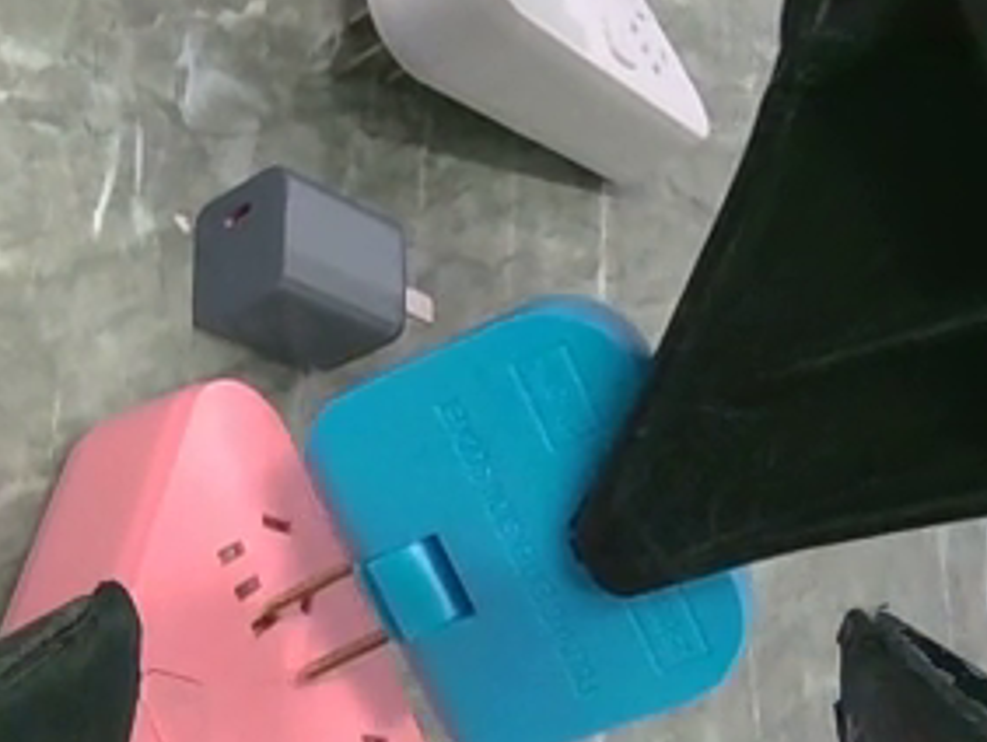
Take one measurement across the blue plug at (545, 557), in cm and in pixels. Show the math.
Real size ~ 6.3 cm
Edges: (448, 344), (621, 723)
Size in the image = sqrt((621 - 448)**2 + (723 - 344)**2) = 417 px
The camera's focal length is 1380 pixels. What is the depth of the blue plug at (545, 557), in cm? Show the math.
Depth = focal length * real size / size in the image = 1380 * 6.3 / 417 = 20.8 cm
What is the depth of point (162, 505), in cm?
21.3
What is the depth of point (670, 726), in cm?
36.9
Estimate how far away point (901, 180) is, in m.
0.167
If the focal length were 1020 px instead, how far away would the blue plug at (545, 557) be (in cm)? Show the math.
Depth = focal length * real size / size in the image = 1020 * 6.3 / 417 = 15.4 cm
